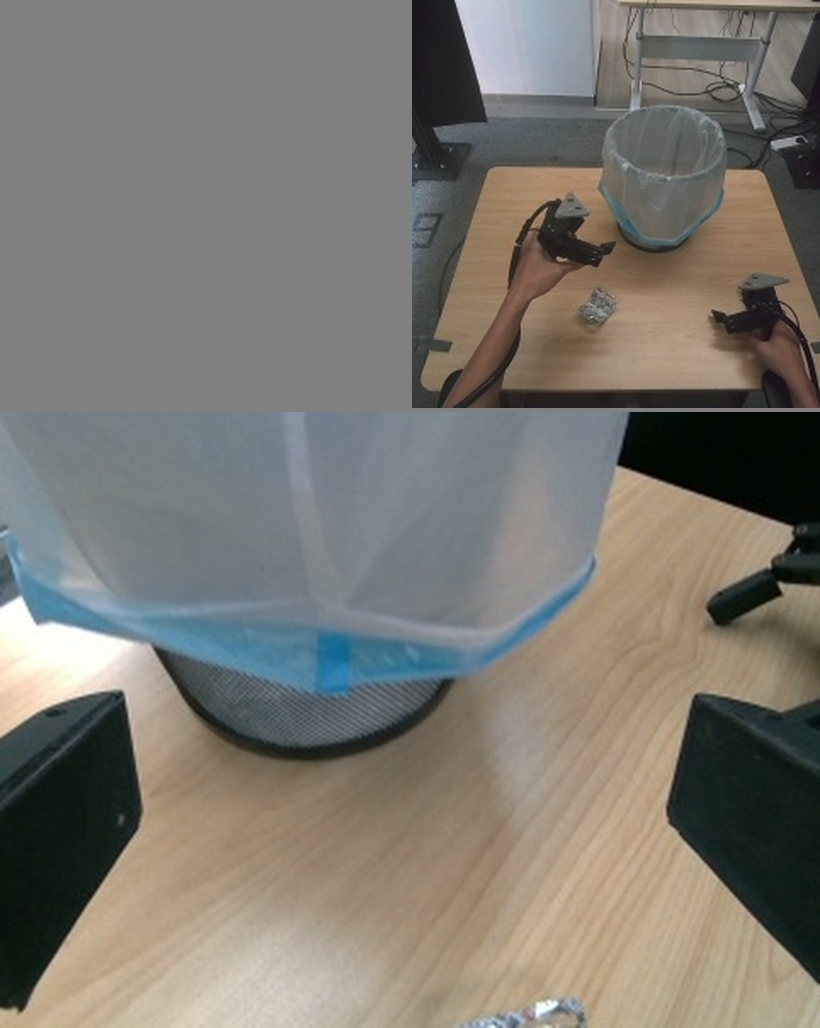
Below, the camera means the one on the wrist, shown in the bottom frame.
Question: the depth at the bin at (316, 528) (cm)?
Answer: 15.9 cm.

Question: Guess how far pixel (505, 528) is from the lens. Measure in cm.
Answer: 16.8 cm.

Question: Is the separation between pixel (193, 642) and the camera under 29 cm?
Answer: Yes.

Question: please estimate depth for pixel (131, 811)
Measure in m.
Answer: 0.091 m.

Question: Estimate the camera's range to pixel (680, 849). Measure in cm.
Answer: 29.2 cm.

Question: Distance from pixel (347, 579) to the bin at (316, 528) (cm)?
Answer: 2.3 cm.

